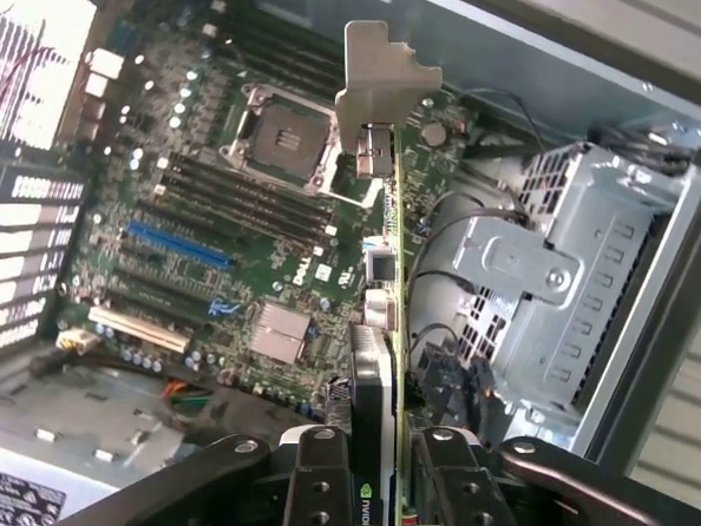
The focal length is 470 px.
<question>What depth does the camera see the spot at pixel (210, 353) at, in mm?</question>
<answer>roughly 415 mm</answer>
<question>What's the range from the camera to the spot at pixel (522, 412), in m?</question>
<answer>roughly 0.288 m</answer>
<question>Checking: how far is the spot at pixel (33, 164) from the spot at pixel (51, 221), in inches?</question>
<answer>roughly 2.2 in</answer>
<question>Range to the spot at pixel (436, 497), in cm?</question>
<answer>roughly 8.2 cm</answer>
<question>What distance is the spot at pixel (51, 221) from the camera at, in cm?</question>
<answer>roughly 36.2 cm</answer>
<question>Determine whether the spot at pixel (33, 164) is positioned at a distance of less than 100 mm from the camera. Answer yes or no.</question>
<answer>no</answer>
